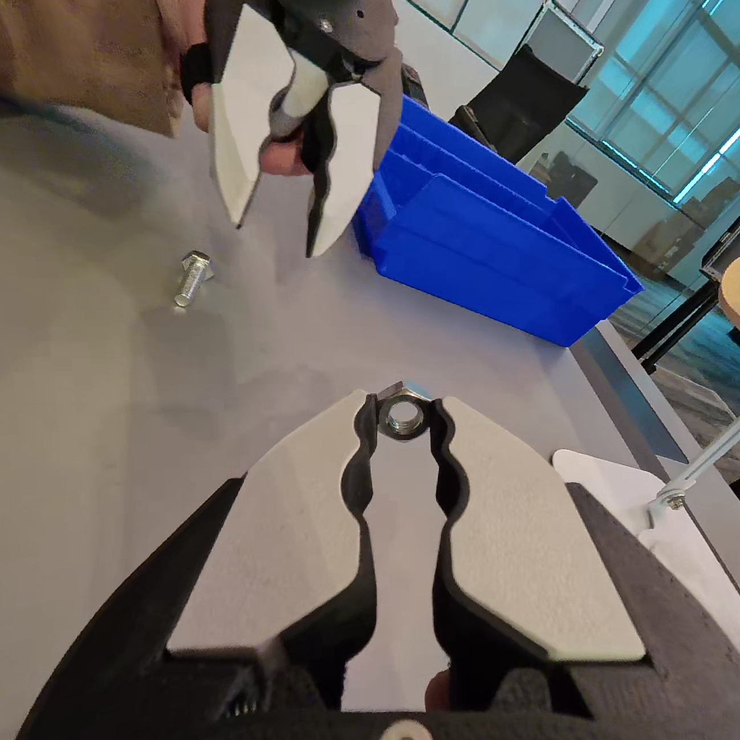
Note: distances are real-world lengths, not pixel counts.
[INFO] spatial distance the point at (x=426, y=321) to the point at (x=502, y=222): 104 mm
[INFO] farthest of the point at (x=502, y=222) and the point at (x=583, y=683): the point at (x=502, y=222)
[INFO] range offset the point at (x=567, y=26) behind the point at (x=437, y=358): 1284 mm
